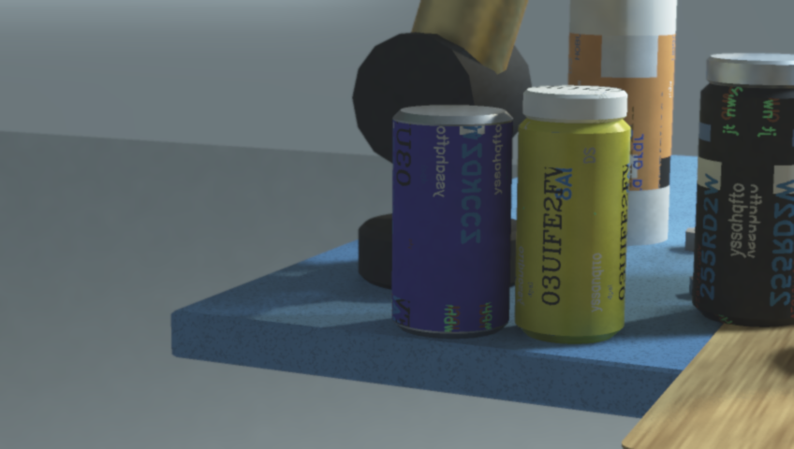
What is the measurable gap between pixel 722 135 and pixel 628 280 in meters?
0.167

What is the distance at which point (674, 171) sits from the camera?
1.468 metres

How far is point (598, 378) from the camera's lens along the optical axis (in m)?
0.795

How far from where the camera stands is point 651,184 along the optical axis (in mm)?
1098

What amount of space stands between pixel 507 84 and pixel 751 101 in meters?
0.178

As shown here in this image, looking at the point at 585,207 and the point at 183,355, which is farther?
the point at 183,355

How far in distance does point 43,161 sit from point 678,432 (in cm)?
538.5

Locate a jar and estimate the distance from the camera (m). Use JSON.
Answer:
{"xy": [745, 192], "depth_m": 0.843}

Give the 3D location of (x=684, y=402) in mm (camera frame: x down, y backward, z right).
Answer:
(83, -716, 134)

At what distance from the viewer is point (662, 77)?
3.571 ft

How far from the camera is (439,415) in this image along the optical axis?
2.693 meters

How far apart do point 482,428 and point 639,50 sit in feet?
5.301

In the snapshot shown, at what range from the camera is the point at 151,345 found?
3.156 m

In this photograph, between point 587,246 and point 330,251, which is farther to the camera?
point 330,251

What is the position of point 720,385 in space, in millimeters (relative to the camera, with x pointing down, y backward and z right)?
(78, -744, 157)

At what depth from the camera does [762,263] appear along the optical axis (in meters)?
0.847

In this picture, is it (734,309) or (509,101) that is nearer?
(734,309)

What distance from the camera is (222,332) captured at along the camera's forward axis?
0.886m
